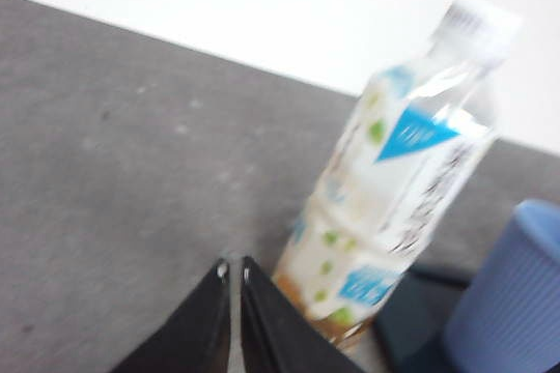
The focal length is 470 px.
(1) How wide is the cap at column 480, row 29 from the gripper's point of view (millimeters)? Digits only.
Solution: 29
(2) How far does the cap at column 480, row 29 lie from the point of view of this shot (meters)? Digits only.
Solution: 0.196
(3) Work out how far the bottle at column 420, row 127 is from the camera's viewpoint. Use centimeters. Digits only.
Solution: 20.1
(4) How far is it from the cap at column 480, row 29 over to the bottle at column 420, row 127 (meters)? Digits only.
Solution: 0.046
